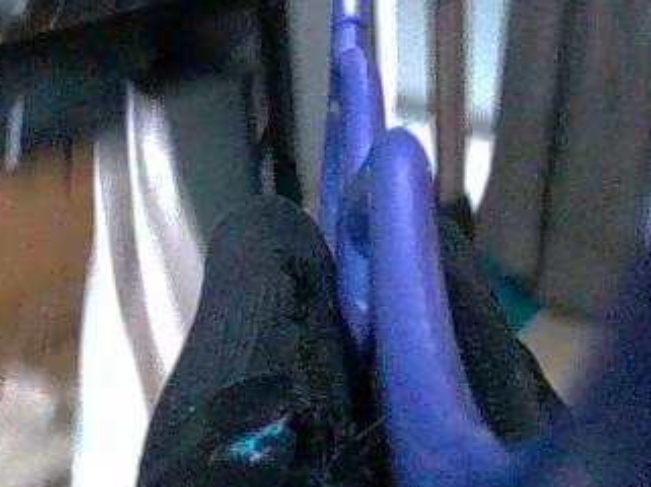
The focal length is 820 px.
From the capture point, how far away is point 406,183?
0.074 meters

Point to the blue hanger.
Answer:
(390, 295)

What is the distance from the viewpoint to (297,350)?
0.214ft

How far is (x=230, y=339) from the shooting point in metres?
0.066

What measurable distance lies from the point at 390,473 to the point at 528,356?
0.59 inches

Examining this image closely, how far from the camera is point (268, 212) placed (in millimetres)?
82

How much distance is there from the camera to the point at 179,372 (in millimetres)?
66

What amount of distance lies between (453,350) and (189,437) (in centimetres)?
2.2

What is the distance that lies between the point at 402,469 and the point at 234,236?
0.028m

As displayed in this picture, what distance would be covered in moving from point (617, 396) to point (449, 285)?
0.016m

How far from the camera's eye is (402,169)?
0.075 meters

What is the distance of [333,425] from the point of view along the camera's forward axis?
6.2 cm

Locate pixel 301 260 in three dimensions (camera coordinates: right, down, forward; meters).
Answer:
(-0.002, 0.001, 0.074)

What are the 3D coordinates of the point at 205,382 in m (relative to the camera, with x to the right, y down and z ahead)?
(-0.009, 0.010, 0.063)

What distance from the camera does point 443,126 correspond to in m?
0.584
